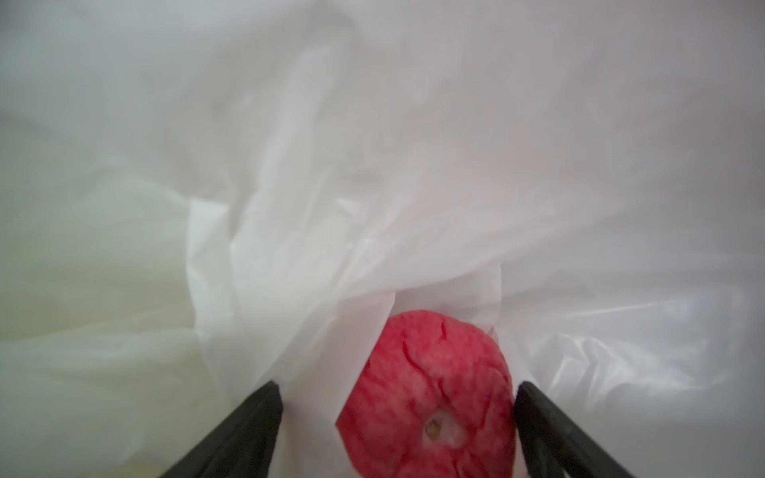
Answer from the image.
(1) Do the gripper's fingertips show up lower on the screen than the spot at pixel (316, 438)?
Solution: no
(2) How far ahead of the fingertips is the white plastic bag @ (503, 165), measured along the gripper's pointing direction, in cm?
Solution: roughly 9.9cm
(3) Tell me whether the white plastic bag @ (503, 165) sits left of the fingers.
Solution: no
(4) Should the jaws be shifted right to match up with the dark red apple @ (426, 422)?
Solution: yes
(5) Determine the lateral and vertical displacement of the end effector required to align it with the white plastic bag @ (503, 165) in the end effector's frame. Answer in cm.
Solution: 6.7cm to the right and 5.5cm up
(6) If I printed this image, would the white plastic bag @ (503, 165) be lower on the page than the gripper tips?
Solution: no
